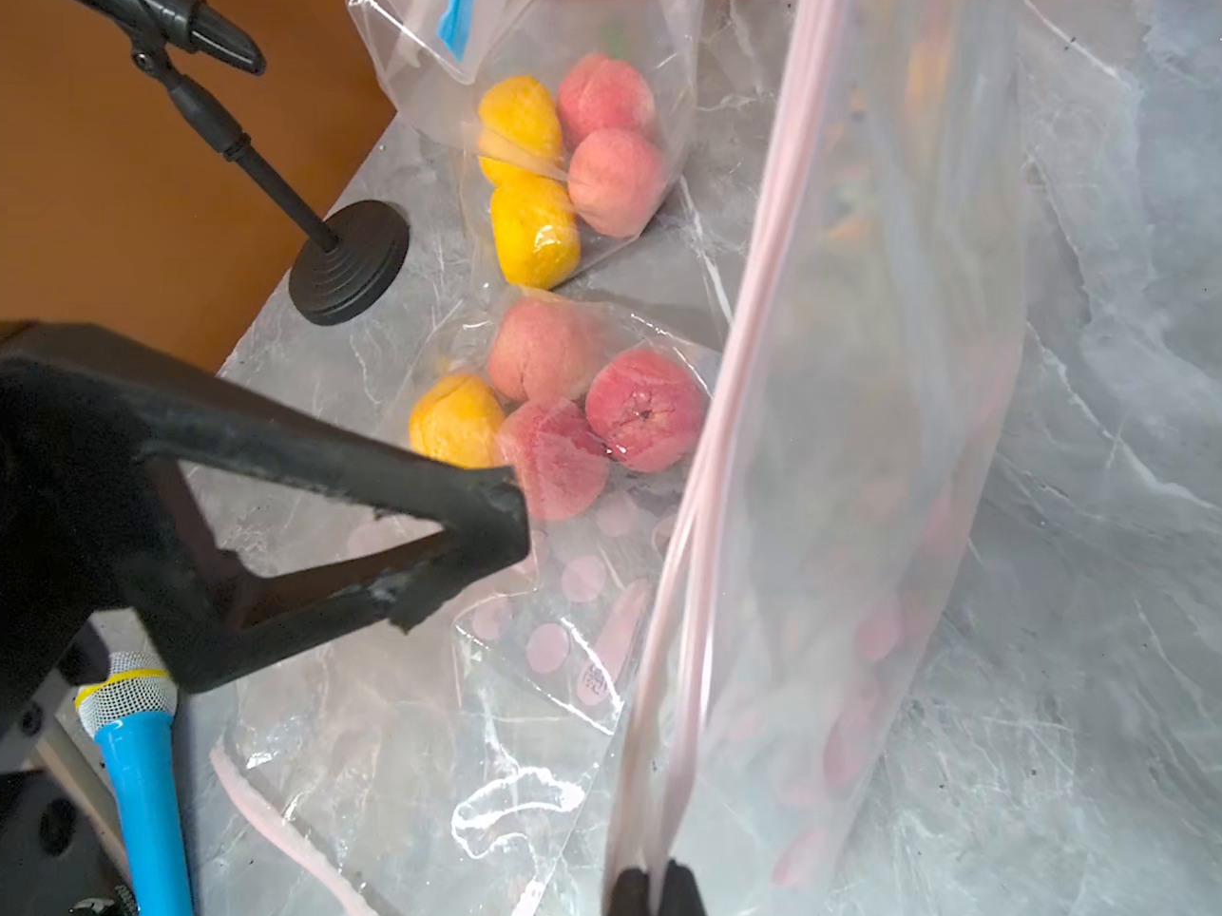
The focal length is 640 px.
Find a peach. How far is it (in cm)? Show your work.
Position in the image: (648, 399)
Edges: (603, 441), (692, 375)
Span in the image = √((692 - 603)² + (441 - 375)²) = 111 px
Physical span ≈ 5.6 cm
Distance from the camera = focal length × physical span / span in the image = 640 × 5.6 / 111 = 32.3 cm
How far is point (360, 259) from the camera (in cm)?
52.7
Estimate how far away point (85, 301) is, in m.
0.51
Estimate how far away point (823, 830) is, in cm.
27.4
